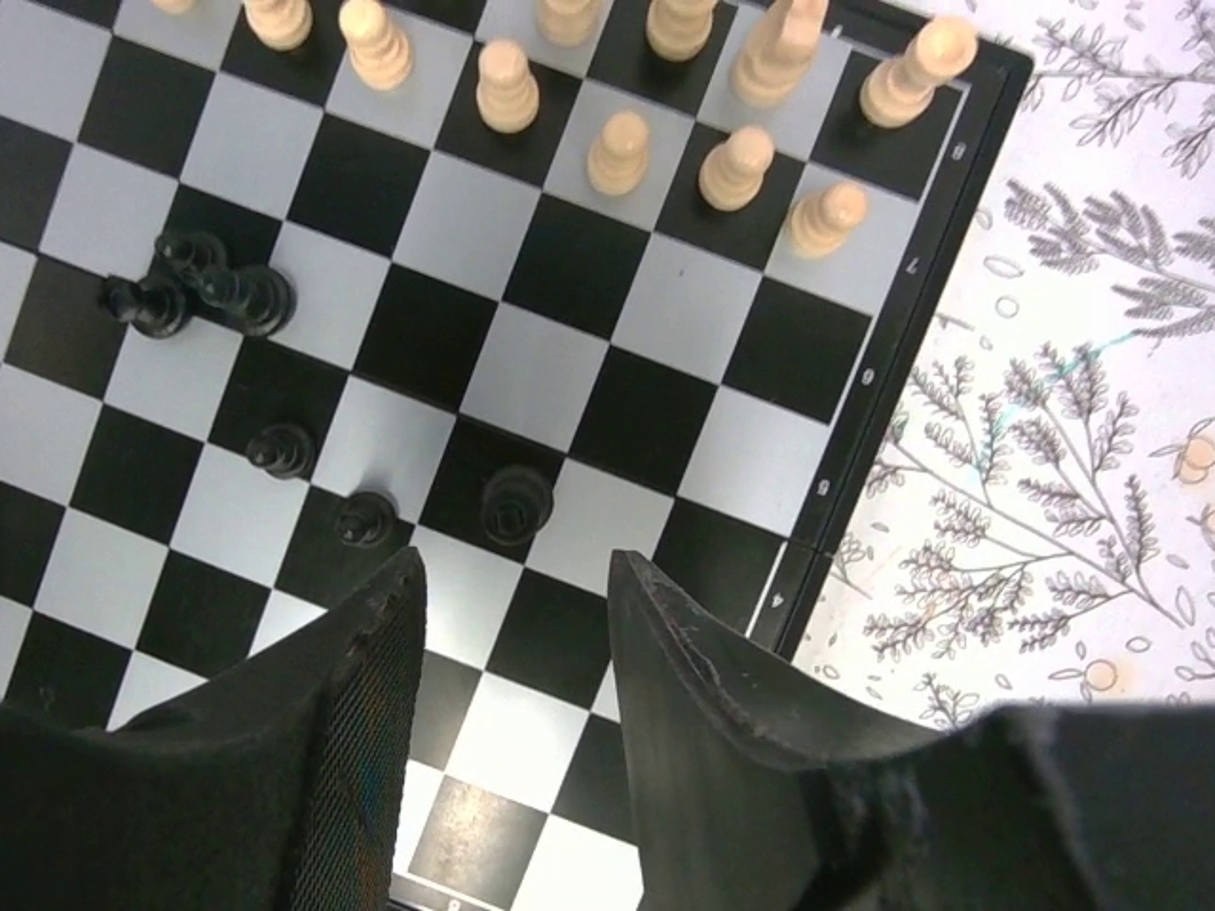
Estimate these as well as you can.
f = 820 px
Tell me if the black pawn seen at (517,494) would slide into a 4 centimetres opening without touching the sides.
yes
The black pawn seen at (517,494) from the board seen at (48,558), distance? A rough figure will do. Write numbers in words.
fourteen centimetres
